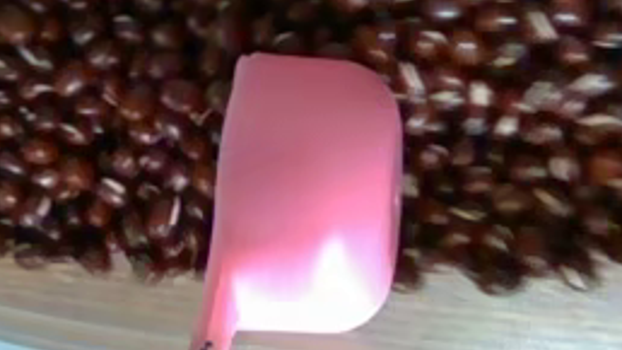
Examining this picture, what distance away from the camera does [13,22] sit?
0.132 m

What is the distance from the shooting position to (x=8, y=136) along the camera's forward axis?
13.9 cm

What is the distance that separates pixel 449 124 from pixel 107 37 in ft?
0.206

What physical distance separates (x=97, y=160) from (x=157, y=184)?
1.2 cm

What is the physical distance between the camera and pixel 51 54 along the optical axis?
136 millimetres

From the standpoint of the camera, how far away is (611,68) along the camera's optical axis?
0.137m

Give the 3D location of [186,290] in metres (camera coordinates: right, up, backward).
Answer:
(-0.032, -0.029, -0.199)

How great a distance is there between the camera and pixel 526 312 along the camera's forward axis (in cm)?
19.6

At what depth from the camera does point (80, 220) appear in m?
0.144

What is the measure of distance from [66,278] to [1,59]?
8.0 centimetres

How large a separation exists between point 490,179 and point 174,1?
0.211 feet

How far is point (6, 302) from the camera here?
7.95 inches

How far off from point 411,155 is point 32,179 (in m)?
0.070

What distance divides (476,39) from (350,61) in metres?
0.022

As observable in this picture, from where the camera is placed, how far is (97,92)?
0.139 meters

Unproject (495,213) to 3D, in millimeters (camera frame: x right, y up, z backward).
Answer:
(32, -7, -146)

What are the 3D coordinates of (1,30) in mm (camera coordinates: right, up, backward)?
(-55, 26, -133)

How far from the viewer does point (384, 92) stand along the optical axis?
0.433 ft
